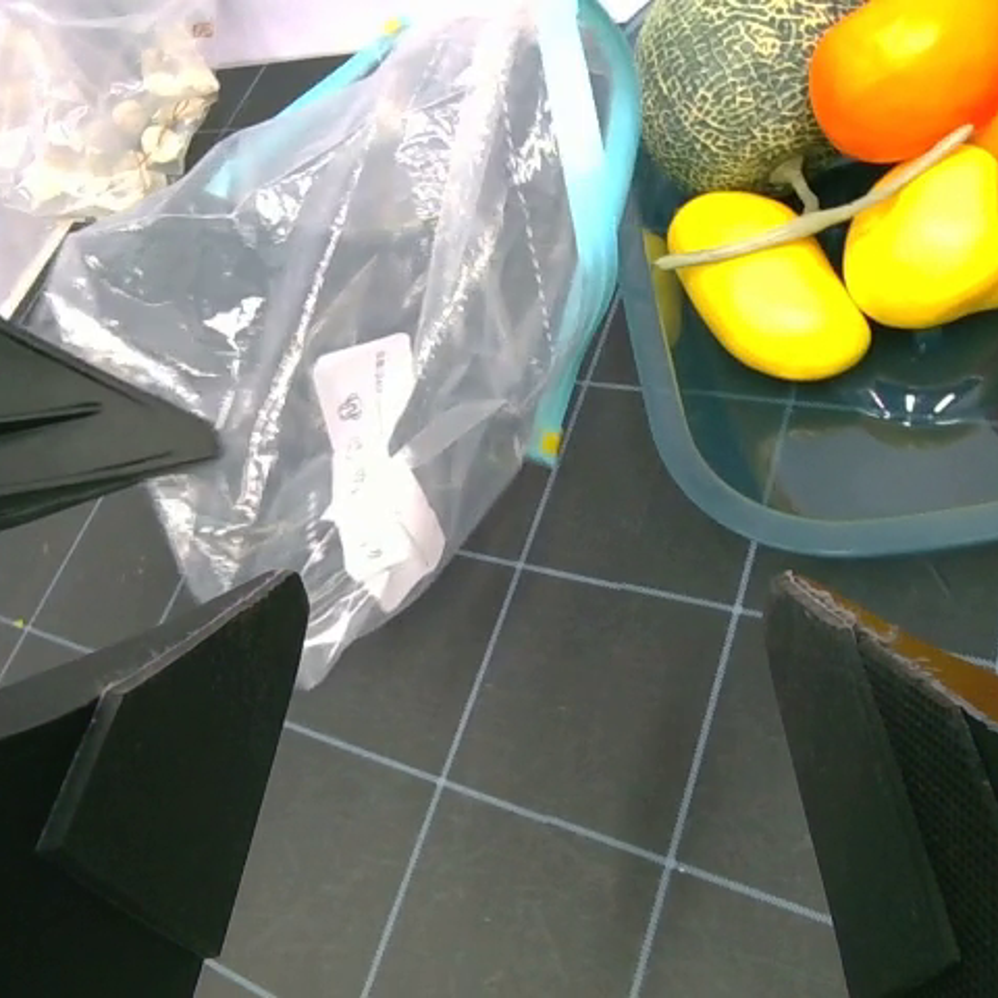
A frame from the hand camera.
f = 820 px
Which vertical rule-of-thirds line is the tray at (938, 445) nearer to: right or left?

right

In a horizontally flipped, selfie-style version of this photo, is the tray at (938, 445) on the left or right?

left

If the orange ball were pushed a little toward the right edge of the frame, would it get farther from the centre?

yes

Turning the photo upside down by spinning it 180 degrees, on which side would the orange ball appear, right or left?

left

